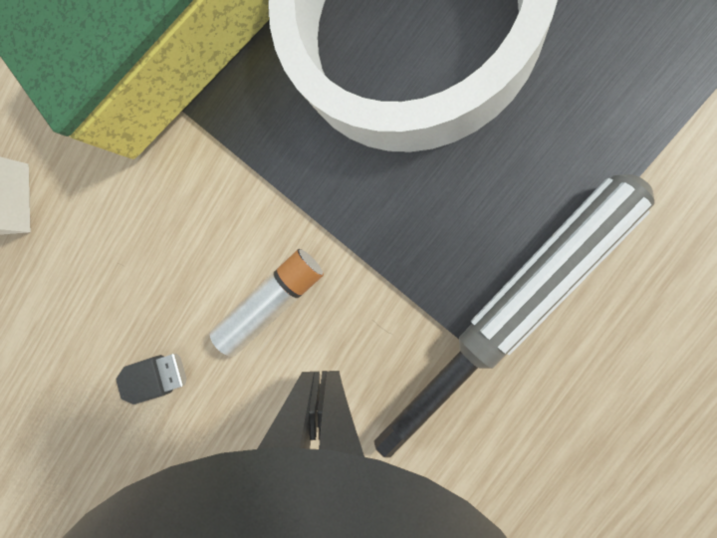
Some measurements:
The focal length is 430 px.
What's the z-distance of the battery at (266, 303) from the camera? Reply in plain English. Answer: The estimated depth of the battery at (266, 303) from the camera is 6.4 in.
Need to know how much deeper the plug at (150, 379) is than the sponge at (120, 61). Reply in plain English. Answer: The plug at (150, 379) sits deeper in the scene than the sponge at (120, 61), by 1.3 in.
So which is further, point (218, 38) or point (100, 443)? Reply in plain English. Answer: Between point (218, 38) and point (100, 443), the object deeper in the scene is point (100, 443).
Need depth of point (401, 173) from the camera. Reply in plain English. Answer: The estimated depth of point (401, 173) from the camera is 6.4 in.
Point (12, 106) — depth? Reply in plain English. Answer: The distance from the camera to point (12, 106) comes out to 8.3 in.
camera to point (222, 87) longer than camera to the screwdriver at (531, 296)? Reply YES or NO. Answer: YES
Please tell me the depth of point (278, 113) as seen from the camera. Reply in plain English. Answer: From where the picture was taken, point (278, 113) is about 6.9 in away.
